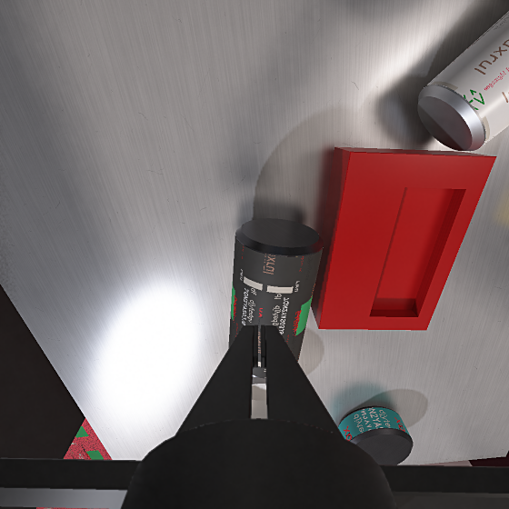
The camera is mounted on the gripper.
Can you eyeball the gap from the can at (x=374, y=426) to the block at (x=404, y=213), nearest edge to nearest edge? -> 15 cm
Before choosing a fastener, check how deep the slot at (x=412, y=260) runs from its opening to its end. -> 1 cm
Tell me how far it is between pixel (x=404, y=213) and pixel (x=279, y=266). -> 11 cm
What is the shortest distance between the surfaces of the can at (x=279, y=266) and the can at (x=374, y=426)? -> 16 cm
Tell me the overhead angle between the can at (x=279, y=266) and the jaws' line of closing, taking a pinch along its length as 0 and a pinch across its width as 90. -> 85 degrees
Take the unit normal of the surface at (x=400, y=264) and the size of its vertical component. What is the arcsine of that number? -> 90 degrees
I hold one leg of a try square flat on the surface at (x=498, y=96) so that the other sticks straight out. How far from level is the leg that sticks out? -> 82 degrees
